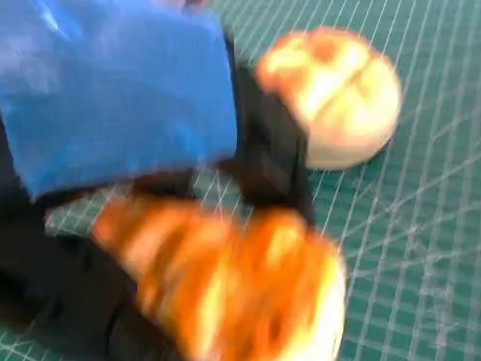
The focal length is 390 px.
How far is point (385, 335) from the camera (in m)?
0.158
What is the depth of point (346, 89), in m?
0.183
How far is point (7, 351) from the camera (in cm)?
19.0
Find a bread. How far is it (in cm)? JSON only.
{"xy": [340, 86], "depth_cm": 18.3}
